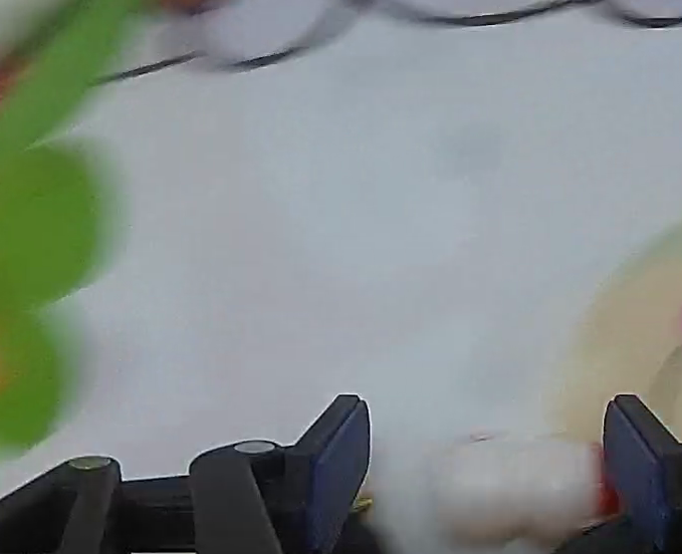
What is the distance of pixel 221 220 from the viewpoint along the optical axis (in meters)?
0.246

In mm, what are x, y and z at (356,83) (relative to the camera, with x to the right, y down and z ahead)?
(4, -67, 256)

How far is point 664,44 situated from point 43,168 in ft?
0.773

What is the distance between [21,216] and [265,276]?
0.108m

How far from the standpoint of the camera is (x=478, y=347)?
0.673ft

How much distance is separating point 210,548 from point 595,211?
0.573 ft

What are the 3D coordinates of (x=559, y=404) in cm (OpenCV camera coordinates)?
(5.7, 3.4, 19.0)

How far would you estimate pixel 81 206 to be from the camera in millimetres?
262

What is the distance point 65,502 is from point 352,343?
5.31 inches

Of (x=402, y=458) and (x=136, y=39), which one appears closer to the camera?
(x=402, y=458)

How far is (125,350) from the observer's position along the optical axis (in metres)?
0.234

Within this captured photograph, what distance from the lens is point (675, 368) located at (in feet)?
0.608

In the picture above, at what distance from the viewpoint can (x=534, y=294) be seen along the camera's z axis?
0.684ft

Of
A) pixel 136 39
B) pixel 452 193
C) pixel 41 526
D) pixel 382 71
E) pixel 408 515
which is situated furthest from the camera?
pixel 136 39

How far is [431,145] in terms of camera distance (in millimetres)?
241

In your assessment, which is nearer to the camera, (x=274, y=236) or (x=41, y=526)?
(x=41, y=526)

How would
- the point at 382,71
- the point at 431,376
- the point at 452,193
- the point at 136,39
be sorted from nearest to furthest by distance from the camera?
the point at 431,376 < the point at 452,193 < the point at 382,71 < the point at 136,39

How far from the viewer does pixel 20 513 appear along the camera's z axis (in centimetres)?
8.2

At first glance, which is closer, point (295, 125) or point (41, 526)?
point (41, 526)

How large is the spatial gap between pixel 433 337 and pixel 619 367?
5.3 cm

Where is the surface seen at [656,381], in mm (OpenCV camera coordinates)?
(82, 29, 184)

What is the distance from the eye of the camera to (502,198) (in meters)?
0.227

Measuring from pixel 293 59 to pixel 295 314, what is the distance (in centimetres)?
9.8
